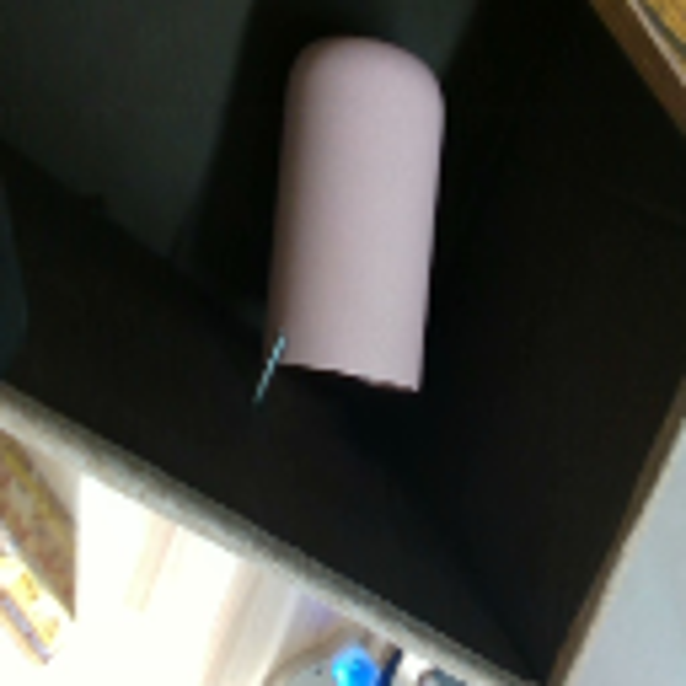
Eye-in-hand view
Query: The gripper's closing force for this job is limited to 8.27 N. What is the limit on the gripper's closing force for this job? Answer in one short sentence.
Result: The closing force is limited to 8.27 N.
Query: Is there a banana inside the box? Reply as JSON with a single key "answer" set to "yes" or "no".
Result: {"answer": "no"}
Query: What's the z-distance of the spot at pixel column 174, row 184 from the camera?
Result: Approximately 338mm
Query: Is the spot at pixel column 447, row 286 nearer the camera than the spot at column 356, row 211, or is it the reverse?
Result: The spot at column 356, row 211
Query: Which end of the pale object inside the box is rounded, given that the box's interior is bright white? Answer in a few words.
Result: The interior is dark; the upper end is rounded.
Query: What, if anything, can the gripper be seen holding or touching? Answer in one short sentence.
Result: The gripper can't be seen holding or touching anything.
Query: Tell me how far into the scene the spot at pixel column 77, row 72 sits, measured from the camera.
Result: Approximately 318mm
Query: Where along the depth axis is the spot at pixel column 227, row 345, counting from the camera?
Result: Approximately 314mm
